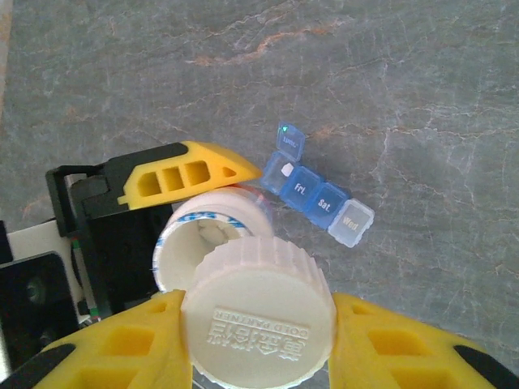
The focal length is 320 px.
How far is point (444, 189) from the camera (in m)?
0.276
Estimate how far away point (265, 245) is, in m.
0.086
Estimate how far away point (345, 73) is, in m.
0.300
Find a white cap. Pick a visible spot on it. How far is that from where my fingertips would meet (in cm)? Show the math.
Where the fingertips would meet: at (264, 310), depth: about 9.3 cm
White cap: at (258, 308), depth: about 7.8 cm
Forward = object depth - fingertip depth = 7.8 - 9.3 = -1.5 cm
Right of the fingertips: about -0.1 cm
Down from the fingertips: about -0.6 cm
Distance = sqrt(forward^2 + right^2 + down^2) = sqrt((-1.5)^2 + (-0.1)^2 + (-0.6)^2) = 1.6 cm
